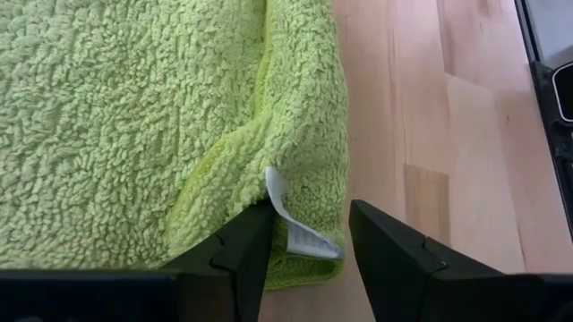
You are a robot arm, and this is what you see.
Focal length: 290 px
The end effector reaches the lime green towel at 135,126 with its fingertips after moving 6.4 cm left, 3.3 cm up and 0.4 cm forward.
The gap from the gripper tips to the small white tag at 291,219 is around 1.5 cm.
